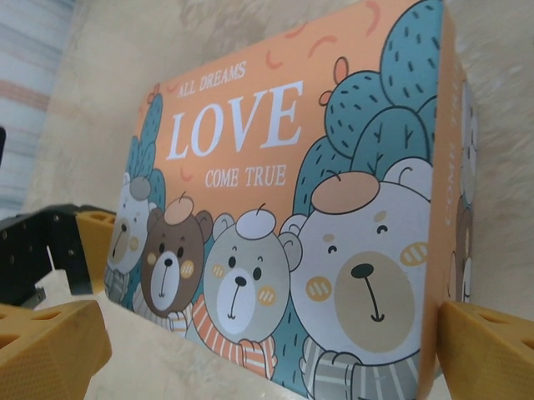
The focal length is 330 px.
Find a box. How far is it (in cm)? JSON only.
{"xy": [291, 209], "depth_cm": 11.0}
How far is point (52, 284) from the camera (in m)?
0.461
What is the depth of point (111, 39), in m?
0.489
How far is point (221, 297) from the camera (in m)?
0.124
